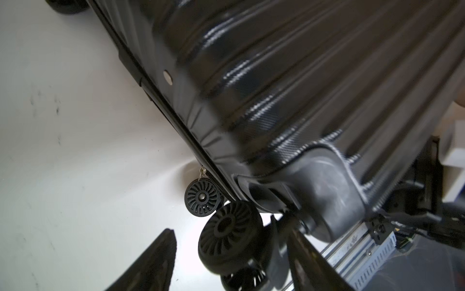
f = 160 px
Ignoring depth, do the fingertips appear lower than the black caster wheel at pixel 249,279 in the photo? No.
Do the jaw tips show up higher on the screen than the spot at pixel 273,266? Yes.
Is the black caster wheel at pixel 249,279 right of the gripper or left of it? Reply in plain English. Going by the photo, right.
